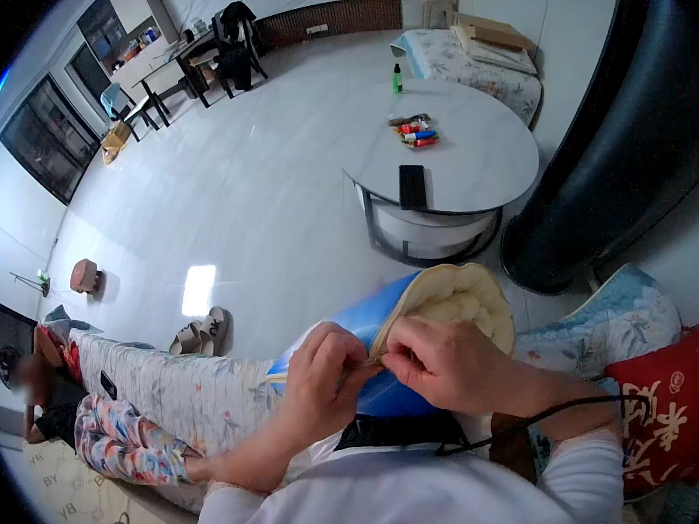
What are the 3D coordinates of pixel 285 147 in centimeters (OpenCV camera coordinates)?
(-43.4, -76.4, 165.2)

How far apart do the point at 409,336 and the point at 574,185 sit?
1034 millimetres

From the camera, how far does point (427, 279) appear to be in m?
0.30

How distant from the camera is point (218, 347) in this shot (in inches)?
42.70

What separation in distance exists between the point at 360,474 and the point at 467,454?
0.13 m

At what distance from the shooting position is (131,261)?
1895mm

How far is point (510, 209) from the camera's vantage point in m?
1.03

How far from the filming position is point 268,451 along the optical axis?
0.23m

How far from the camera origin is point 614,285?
0.53m

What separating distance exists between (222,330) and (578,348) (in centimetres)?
133.4

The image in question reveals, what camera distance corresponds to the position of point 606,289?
0.56m

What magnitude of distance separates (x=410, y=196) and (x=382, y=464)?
653 mm

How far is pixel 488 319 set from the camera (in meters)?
0.37

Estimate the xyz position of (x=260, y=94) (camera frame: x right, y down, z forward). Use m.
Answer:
(-0.858, -1.561, 2.056)

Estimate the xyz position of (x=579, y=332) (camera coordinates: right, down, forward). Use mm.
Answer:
(621, 189, 508)

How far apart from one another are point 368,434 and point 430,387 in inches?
10.30

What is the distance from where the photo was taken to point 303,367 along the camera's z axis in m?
0.21
